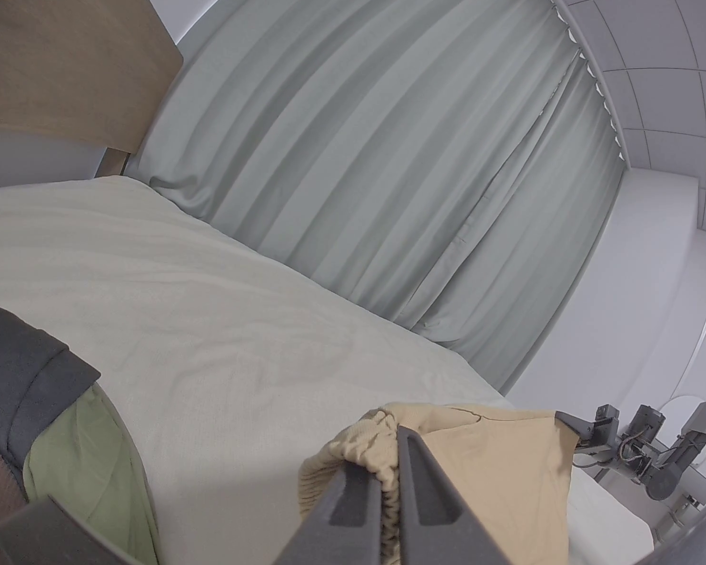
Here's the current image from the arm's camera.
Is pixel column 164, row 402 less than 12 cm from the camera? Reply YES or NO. NO.
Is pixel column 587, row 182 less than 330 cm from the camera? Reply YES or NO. YES.
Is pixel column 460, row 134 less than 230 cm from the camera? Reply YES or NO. YES.
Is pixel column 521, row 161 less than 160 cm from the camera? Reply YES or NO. YES.
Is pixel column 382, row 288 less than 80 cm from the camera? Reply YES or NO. NO.
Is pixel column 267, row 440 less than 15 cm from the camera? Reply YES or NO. NO.
